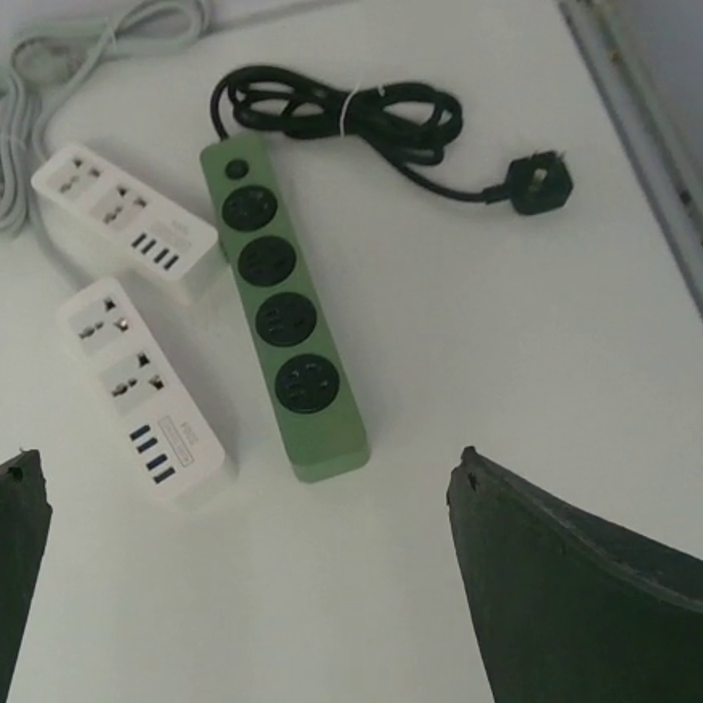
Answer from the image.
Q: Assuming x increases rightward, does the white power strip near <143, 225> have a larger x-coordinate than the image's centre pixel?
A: no
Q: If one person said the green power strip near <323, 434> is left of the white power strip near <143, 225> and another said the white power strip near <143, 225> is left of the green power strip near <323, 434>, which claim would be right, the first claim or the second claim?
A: the second claim
